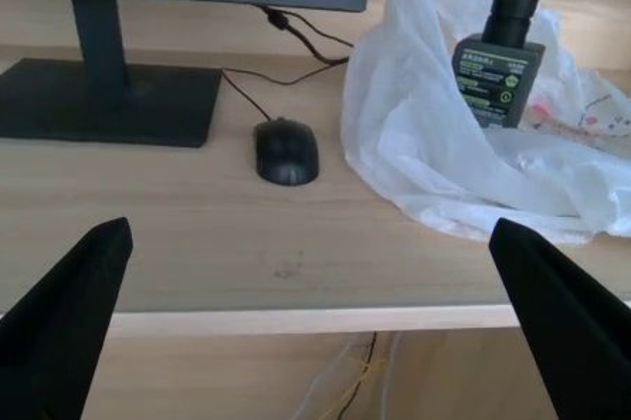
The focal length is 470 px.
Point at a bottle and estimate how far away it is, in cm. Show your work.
Pixel: (497, 58)
Edge pixels: (459, 43), (538, 69)
Size in the image = sqrt((538 - 459)^2 + (69 - 43)^2) = 83 px
True size ≈ 6.4 cm
Depth = focal length * true size / size in the image = 470 * 6.4 / 83 = 36.2 cm
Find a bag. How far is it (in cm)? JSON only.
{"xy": [584, 173], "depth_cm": 27.2}
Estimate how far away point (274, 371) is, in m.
1.032
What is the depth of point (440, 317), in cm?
27.0
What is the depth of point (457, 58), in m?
0.381
